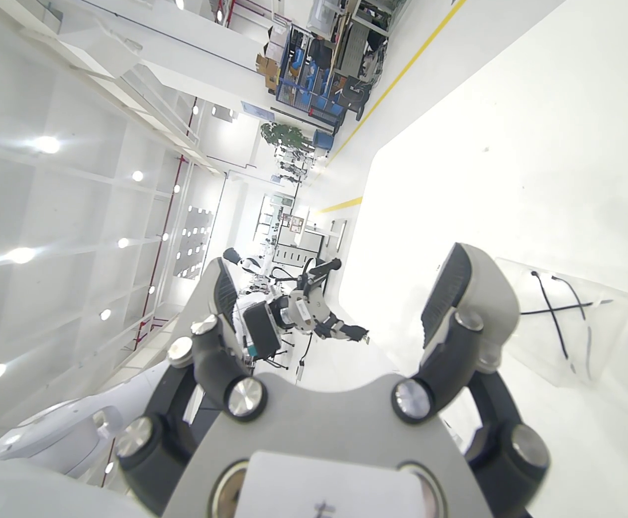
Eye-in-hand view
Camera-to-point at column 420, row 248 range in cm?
44
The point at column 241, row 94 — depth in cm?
434
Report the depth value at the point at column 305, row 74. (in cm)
402
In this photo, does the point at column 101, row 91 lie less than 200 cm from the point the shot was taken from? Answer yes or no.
no
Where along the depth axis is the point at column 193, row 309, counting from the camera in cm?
9
